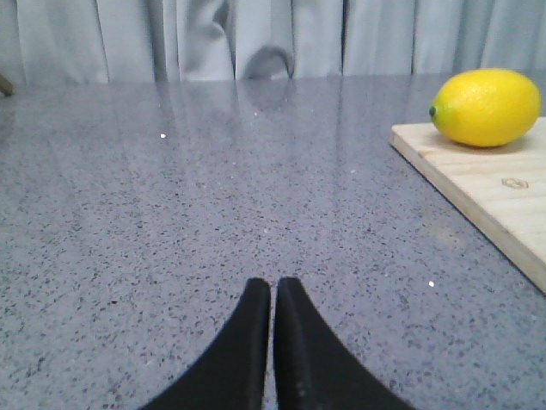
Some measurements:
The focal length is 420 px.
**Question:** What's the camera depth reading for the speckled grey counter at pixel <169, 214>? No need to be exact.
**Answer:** 30 cm from the camera.

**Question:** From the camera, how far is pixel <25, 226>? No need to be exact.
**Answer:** I'd say 29 cm.

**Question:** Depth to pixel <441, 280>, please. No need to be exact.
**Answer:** Estimated at 23 cm.

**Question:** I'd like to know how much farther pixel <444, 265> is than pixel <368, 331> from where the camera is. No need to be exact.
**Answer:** About 4 cm.

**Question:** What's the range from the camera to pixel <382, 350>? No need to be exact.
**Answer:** 19 cm from the camera.

